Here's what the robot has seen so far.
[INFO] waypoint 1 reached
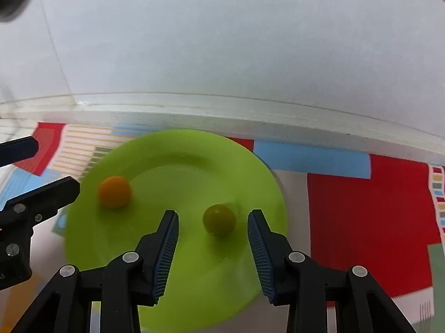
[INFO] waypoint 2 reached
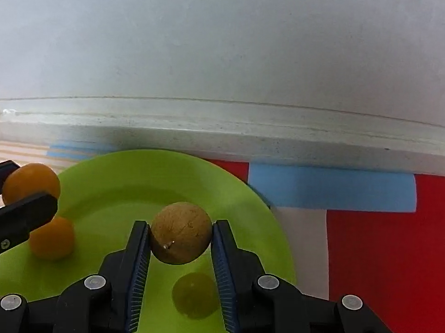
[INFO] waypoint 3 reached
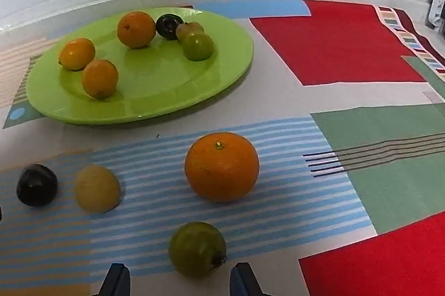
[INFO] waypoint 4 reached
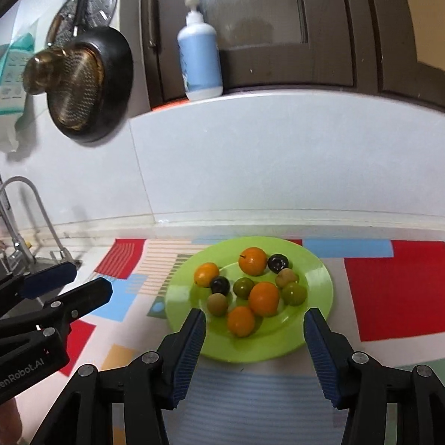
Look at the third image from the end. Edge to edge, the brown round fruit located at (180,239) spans 24 millimetres.
